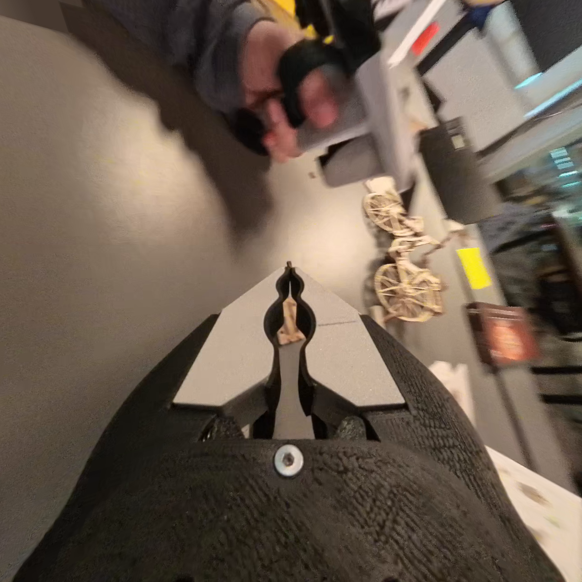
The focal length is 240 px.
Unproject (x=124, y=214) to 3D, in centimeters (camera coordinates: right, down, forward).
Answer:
(-9.7, -4.5, 14.3)

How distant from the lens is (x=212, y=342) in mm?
84

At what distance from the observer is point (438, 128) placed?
56.0 cm

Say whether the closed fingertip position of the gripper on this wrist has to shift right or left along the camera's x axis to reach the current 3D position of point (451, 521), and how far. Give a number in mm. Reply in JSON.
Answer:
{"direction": "right", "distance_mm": 28}

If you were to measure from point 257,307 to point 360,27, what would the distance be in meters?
0.143

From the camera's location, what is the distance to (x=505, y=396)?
0.375m

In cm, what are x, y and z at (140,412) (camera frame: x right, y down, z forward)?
(-3.9, 3.1, 6.3)

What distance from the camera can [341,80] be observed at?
0.134 m

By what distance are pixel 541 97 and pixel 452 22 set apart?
238.9 centimetres

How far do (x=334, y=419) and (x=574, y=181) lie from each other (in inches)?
259.48

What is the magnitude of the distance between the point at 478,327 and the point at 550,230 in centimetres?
226.7

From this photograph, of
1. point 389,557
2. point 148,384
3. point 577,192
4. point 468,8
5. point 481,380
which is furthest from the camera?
point 577,192

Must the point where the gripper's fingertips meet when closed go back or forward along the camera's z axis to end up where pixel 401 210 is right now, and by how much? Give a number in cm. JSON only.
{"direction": "forward", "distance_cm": 17.2}

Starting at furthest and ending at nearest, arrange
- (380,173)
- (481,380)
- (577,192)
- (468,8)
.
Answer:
1. (577,192)
2. (468,8)
3. (481,380)
4. (380,173)

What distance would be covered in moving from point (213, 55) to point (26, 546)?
0.278 metres

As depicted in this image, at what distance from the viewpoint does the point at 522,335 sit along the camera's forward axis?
44.3cm

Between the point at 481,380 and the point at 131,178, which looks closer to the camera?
the point at 131,178

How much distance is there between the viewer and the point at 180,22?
0.544 feet

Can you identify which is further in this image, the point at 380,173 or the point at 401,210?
the point at 401,210

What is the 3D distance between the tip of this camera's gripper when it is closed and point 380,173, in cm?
9.0

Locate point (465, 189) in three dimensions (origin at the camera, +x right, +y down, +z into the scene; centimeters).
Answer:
(36.7, -21.4, 51.5)

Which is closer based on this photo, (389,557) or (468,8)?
(389,557)

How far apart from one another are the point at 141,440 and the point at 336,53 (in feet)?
0.640

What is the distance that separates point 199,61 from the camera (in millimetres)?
181

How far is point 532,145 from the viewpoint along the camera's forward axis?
375.8 cm

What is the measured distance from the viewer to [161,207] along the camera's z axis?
157 mm

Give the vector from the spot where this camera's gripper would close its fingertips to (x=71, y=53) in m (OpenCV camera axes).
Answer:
(-0.137, -0.136, 0.000)
